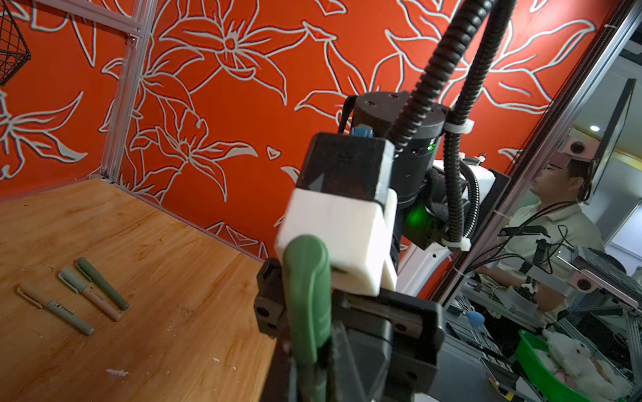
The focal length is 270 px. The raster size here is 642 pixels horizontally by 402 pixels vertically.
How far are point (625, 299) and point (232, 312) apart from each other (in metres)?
0.70

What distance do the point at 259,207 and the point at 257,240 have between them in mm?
98

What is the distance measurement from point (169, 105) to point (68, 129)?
232 millimetres

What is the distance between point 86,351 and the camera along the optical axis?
375 mm

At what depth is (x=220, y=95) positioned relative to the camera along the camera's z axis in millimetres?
707

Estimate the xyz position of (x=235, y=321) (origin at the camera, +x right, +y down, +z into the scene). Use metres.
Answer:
(-0.168, 0.218, 0.538)

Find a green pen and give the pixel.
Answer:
(307, 299)

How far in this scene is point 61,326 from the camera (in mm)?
383

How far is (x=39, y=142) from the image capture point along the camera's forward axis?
559mm

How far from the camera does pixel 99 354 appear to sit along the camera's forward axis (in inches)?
15.01

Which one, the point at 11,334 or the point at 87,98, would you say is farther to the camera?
the point at 87,98

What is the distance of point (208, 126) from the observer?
73.5cm

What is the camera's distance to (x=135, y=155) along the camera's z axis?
784 mm

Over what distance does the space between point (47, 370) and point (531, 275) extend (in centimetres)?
95.2

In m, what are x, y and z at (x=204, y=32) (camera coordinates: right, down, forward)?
(-0.299, -0.403, 0.661)

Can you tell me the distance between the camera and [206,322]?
0.51 meters

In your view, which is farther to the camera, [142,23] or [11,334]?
[142,23]

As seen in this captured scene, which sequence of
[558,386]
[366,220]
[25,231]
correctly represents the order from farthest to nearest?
1. [558,386]
2. [25,231]
3. [366,220]
